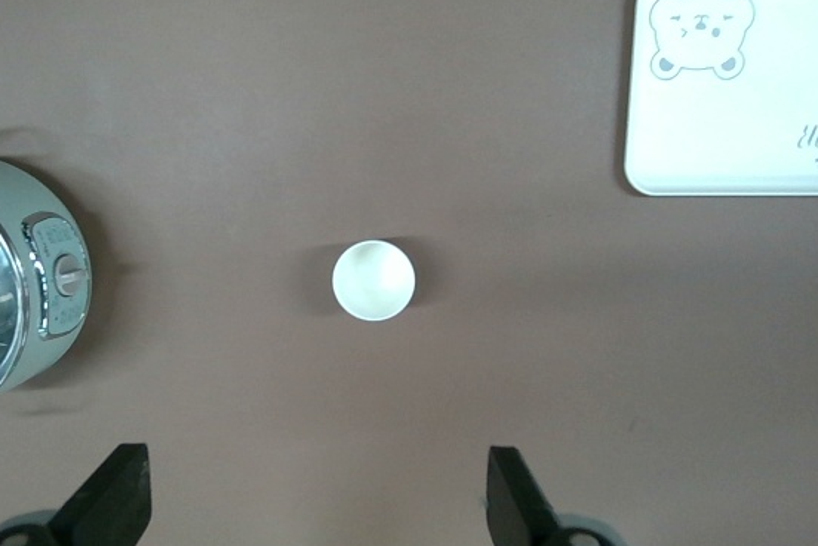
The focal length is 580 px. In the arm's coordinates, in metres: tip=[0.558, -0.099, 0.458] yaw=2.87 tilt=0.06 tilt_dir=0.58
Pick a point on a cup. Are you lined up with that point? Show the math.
Cup: pixel (374, 276)
Going straight down, the gripper lands at: (359, 272)
Offset right in the image ~ 0.014 m
Offset up in the image ~ -0.004 m
Image right, in the arm's axes = (cos(yaw), sin(yaw)) = (cos(2.87), sin(2.87)) = (-0.963, 0.268)
Image up, in the arm's axes = (-sin(yaw), cos(yaw)) = (-0.268, -0.963)
Move = offset right * image right + offset up * image up = 0.014 * (-0.963, 0.268) + (-0.004) * (-0.268, -0.963) = (-0.012, 0.008) m
New position = tip + move = (0.558, -0.099) + (-0.012, 0.008) = (0.546, -0.091) m
Length of the move = sqrt((-0.012)**2 + 0.008**2) = 0.014 m
Lined up (within 0.02 m)? 0.014 < 0.02, so yes
